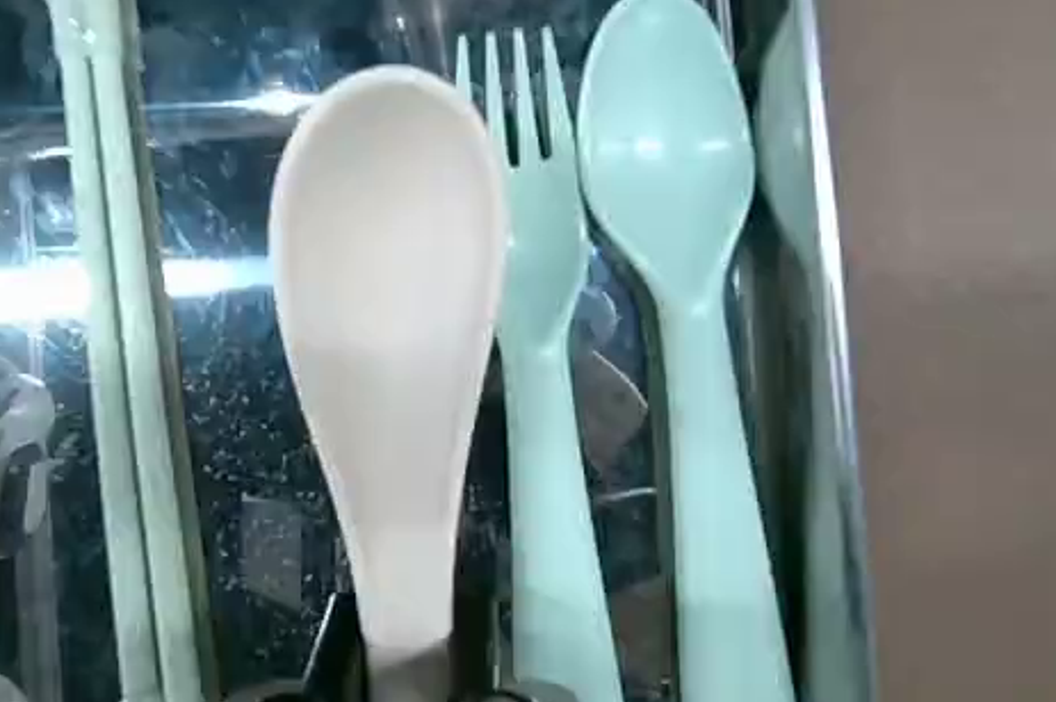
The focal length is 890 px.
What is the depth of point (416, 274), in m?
0.139
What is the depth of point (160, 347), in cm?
17.9
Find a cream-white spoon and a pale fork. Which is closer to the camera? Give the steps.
Cream-white spoon: at (391, 322), depth ≈ 14.0 cm
Pale fork: at (534, 365), depth ≈ 17.0 cm
Depths: 14.0 < 17.0
Closer: cream-white spoon
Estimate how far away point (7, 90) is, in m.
0.180
